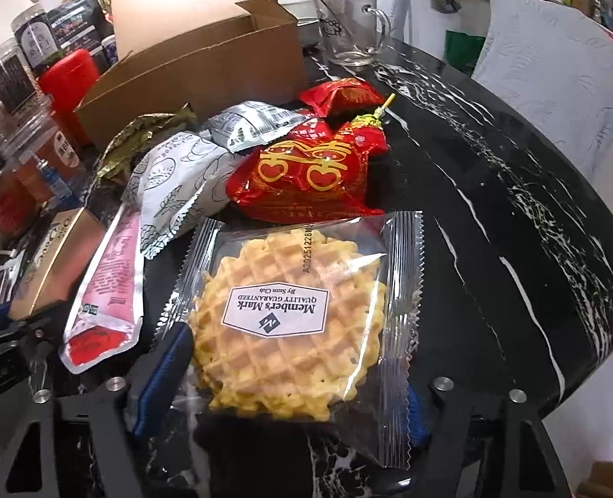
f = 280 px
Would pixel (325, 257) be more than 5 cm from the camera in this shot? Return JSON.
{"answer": true}
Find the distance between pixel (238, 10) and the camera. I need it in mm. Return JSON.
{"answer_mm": 337}
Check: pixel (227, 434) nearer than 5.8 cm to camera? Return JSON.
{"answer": false}
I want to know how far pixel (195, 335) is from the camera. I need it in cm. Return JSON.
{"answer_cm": 10.8}
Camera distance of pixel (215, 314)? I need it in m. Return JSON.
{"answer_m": 0.110}
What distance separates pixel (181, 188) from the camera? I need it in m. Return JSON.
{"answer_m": 0.148}
